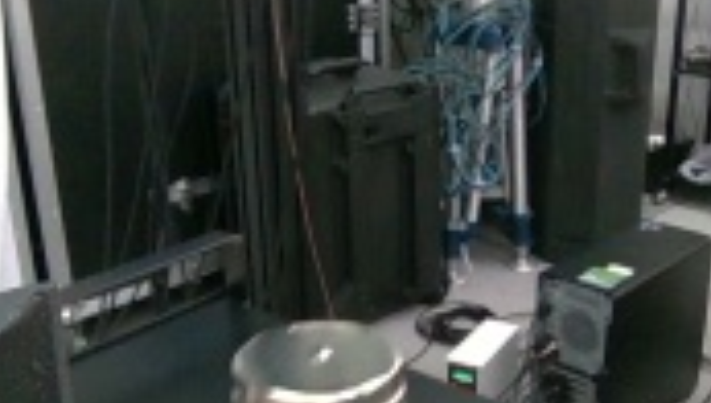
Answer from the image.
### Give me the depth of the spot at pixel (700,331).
Approx. 6.0 ft

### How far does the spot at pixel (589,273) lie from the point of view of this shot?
Approx. 5.3 ft

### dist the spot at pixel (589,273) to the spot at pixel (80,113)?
Approx. 3.7 ft

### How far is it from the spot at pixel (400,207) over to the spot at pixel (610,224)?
Approx. 2.2 ft

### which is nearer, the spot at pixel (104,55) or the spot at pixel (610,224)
The spot at pixel (104,55)

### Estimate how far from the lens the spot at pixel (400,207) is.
Approx. 7.0 ft

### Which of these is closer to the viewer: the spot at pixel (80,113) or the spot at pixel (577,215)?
The spot at pixel (80,113)

